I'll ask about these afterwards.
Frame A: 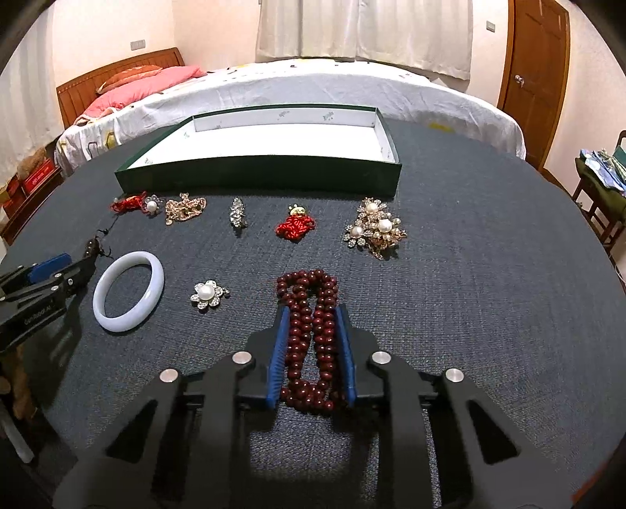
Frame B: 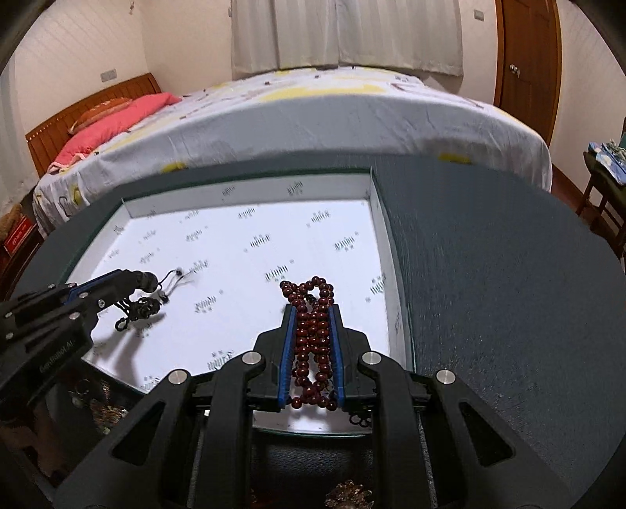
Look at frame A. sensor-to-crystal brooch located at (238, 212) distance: 18 cm
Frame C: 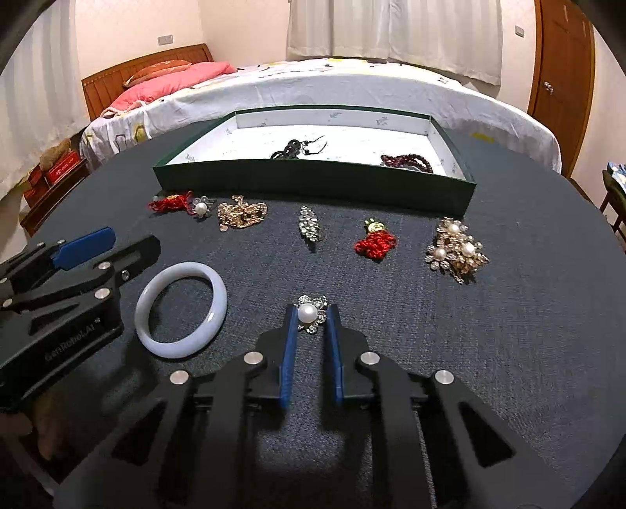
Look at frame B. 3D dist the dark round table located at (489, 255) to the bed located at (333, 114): 33 cm
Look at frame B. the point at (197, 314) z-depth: 16 cm
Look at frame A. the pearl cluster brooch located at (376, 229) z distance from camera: 16 cm
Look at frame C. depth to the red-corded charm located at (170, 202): 21 cm
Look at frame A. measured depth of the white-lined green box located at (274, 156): 19 cm
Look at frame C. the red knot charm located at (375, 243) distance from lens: 16 cm
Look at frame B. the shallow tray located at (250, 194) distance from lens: 24 cm
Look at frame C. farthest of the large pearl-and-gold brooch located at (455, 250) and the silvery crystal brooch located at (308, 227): the silvery crystal brooch
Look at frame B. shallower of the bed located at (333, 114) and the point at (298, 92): the bed located at (333, 114)
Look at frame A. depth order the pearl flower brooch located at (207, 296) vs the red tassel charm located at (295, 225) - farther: the red tassel charm
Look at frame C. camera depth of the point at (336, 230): 18 cm
